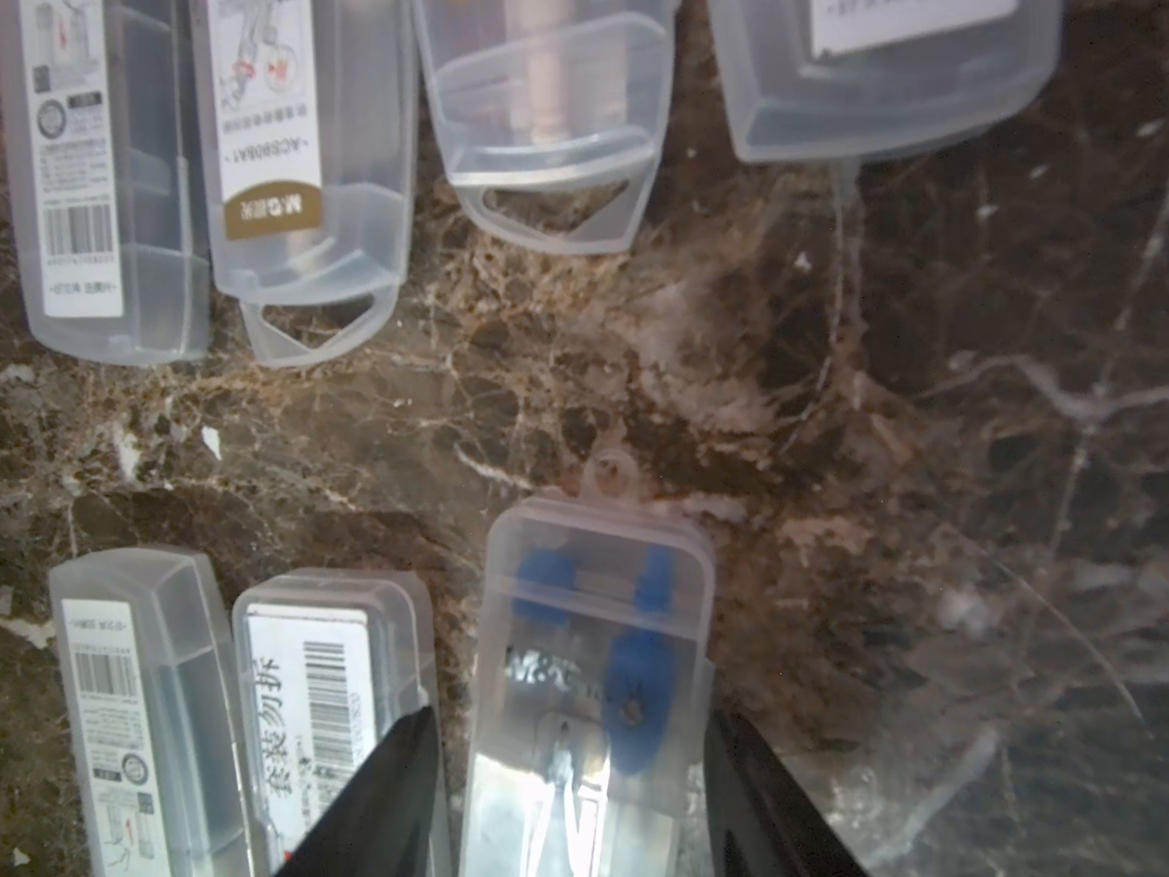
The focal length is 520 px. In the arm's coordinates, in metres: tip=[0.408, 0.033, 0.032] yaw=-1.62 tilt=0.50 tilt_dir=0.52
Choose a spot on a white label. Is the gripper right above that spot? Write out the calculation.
White label: at (874, 2)
Spot straight below the gripper: (571, 733)
Error right in the picture ~ 0.045 m
Error up in the picture ~ 0.108 m
Picture right, in the arm's axes = (cos(yaw), sin(yaw)) = (cos(-1.62), sin(-1.62)) = (-0.049, -0.999)
Picture up, in the arm's axes = (-sin(yaw), cos(yaw)) = (0.999, -0.049)
Move = error right * picture right + error up * picture up = 0.045 * (-0.049, -0.999) + 0.108 * (0.999, -0.049) = (0.106, -0.050) m
Target = tip + move = (0.408, 0.033) + (0.106, -0.050) = (0.514, -0.017) m
Length of the move = sqrt(0.106**2 + (-0.050)**2) = 0.117 m
Lined up (within 0.02 m)? 0.117 >= 0.02, so no
